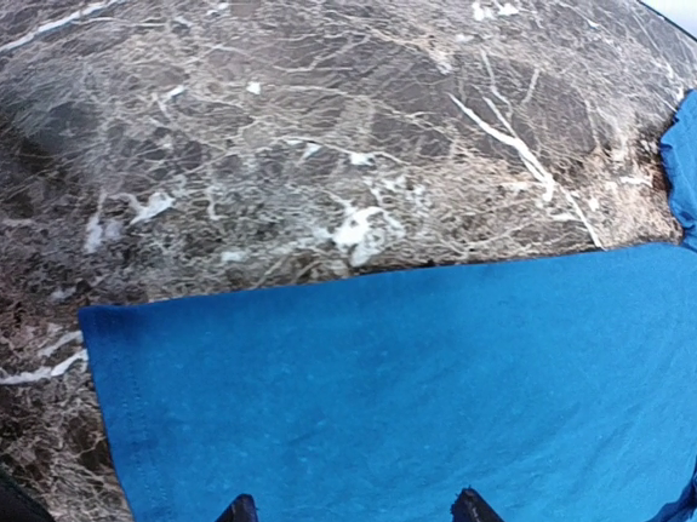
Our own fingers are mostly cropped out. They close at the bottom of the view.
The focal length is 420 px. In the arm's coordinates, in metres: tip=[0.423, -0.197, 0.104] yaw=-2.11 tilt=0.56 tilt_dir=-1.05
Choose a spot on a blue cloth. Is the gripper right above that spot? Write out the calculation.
Blue cloth: at (569, 386)
Where the gripper would land: (297, 429)
Error right in the image ≈ 0.157 m
Error up in the image ≈ 0.005 m
Image right, in the arm's axes = (cos(yaw), sin(yaw)) = (cos(-2.11), sin(-2.11)) = (-0.513, -0.858)
Image up, in the arm's axes = (-sin(yaw), cos(yaw)) = (0.858, -0.513)
Move = error right × image right + error up × image up = 0.157 × (-0.513, -0.858) + 0.005 × (0.858, -0.513) = (-0.076, -0.137) m
New position = tip + move = (0.423, -0.197) + (-0.076, -0.137) = (0.347, -0.334) m
Distance to move = √((-0.076)² + (-0.137)²) = 0.157 m
Lined up (within 0.02 m)? 0.157 ≥ 0.02, so no
